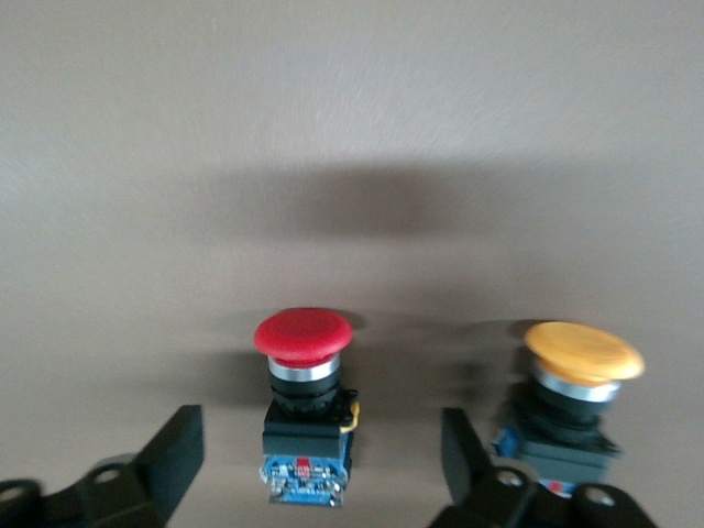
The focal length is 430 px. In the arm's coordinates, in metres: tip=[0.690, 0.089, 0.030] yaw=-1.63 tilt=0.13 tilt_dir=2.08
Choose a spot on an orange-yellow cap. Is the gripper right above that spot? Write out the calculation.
Orange-yellow cap: pixel (585, 356)
Going straight down, the gripper lands at: (329, 410)
Gap right in the picture ≈ 0.096 m
Gap up in the picture ≈ 0.027 m
Picture right, in the arm's axes = (cos(yaw), sin(yaw)) = (cos(-1.63), sin(-1.63)) = (-0.059, -0.998)
Picture up, in the arm's axes = (-sin(yaw), cos(yaw)) = (0.998, -0.059)
Move = gap right × picture right + gap up × picture up = 0.096 × (-0.059, -0.998) + 0.027 × (0.998, -0.059) = (0.021, -0.097) m
Target = tip + move = (0.690, 0.089) + (0.021, -0.097) = (0.711, -0.008) m
Distance to move = √(0.021² + (-0.097)²) = 0.099 m
Lined up (within 0.02 m)? 0.099 ≥ 0.02, so no
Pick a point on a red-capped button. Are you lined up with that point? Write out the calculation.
Red-capped button: pixel (301, 338)
Going straight down, the gripper lands at: (329, 410)
Gap right in the picture ≈ -0.010 m
Gap up in the picture ≈ 0.031 m
Picture right, in the arm's axes = (cos(yaw), sin(yaw)) = (cos(-1.63), sin(-1.63)) = (-0.059, -0.998)
Picture up, in the arm's axes = (-sin(yaw), cos(yaw)) = (0.998, -0.059)
Move = gap right × picture right + gap up × picture up = -0.010 × (-0.059, -0.998) + 0.031 × (0.998, -0.059) = (0.032, 0.008) m
Target = tip + move = (0.690, 0.089) + (0.032, 0.008) = (0.722, 0.097) m
Distance to move = √(0.032² + 0.008²) = 0.033 m
Lined up (within 0.02 m)? 0.033 ≥ 0.02, so no
